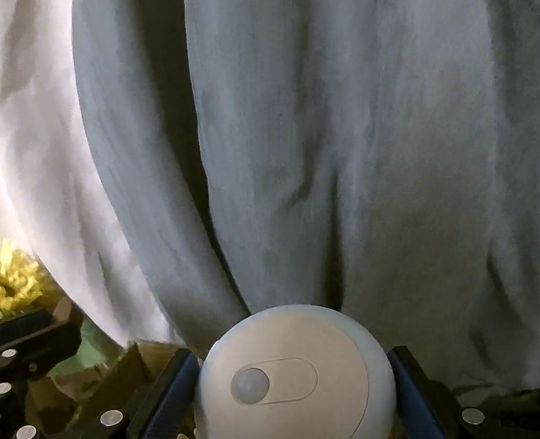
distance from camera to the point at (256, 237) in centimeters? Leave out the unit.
21.1

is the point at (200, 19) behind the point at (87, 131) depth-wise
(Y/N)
N

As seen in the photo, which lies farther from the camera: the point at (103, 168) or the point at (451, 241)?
point at (103, 168)

